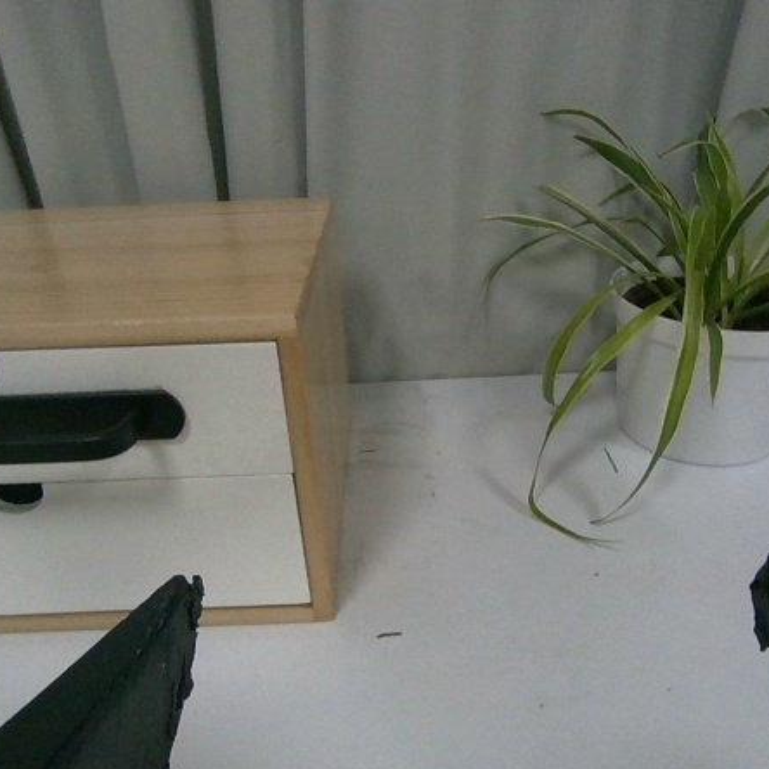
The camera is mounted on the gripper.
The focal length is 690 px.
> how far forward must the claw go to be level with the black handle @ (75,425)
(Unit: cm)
around 22.0 cm
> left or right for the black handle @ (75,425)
left
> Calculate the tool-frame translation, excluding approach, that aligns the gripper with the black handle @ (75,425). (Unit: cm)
left: 16.8 cm, down: 10.2 cm
